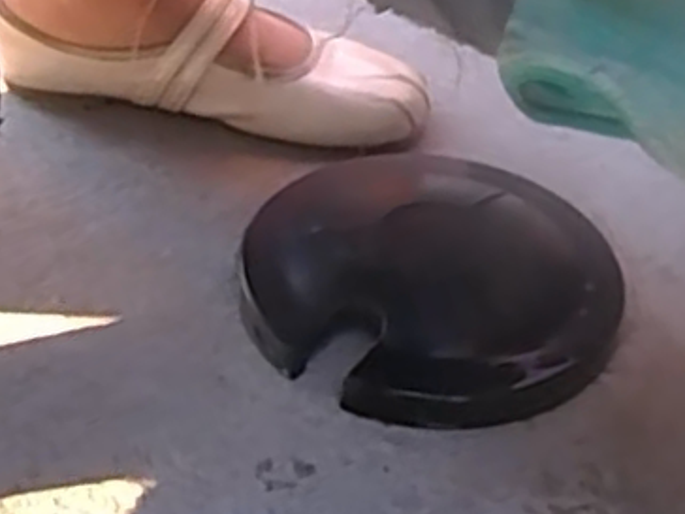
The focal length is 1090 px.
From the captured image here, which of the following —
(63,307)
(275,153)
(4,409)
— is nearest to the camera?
(4,409)

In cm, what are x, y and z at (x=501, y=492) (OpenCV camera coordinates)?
(6.4, 9.5, 43.3)

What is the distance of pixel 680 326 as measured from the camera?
0.513 meters

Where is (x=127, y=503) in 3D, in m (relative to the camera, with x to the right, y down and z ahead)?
(-0.083, 0.096, 0.426)

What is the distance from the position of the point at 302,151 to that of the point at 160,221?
98 mm

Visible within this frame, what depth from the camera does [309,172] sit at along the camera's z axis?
596 millimetres

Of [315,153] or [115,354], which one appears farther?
[315,153]

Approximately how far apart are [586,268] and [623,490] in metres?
0.120

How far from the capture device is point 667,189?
24.20 inches

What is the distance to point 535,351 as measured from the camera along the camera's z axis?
1.574ft

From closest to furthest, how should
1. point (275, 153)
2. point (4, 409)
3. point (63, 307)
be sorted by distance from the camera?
point (4, 409)
point (63, 307)
point (275, 153)

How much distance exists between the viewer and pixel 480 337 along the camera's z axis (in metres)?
0.480

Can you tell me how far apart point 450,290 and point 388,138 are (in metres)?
0.153

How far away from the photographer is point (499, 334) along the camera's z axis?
48.2cm

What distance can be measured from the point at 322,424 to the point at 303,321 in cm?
5.0

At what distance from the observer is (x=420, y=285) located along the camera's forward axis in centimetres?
48.9

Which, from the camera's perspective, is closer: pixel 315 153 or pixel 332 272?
pixel 332 272

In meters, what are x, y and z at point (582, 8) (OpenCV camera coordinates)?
(0.058, -0.059, 0.260)

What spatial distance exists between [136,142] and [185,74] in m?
0.055

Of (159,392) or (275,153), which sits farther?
(275,153)

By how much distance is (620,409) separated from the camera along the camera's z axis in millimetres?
471

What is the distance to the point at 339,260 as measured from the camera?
1.631ft

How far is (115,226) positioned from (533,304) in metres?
0.216
